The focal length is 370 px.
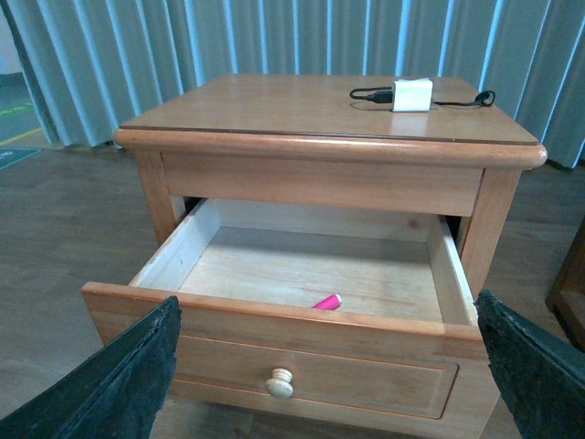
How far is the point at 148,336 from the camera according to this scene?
0.080m

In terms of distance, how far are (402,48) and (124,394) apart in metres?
1.584

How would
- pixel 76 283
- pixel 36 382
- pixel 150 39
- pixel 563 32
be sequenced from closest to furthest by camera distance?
1. pixel 36 382
2. pixel 76 283
3. pixel 563 32
4. pixel 150 39

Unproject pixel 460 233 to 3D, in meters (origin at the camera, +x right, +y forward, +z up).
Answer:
(0.203, 0.441, -0.012)

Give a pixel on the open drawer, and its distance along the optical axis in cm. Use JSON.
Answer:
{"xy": [366, 369], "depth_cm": 30.9}

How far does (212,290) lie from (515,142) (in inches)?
15.25

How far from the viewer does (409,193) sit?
0.413m

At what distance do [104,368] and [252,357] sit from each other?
0.902 feet

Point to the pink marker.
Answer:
(326, 303)

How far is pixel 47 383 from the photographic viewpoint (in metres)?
0.709

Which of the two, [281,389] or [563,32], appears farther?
[563,32]

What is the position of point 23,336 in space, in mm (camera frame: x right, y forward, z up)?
(-610, 814, -254)

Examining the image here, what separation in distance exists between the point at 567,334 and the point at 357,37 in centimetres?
120.3

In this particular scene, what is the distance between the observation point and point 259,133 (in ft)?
1.347

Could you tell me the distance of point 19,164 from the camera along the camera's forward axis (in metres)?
1.720

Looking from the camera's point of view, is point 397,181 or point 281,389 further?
point 397,181

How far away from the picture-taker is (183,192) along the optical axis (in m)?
0.474

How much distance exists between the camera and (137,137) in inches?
16.96

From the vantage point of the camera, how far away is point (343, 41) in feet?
4.699
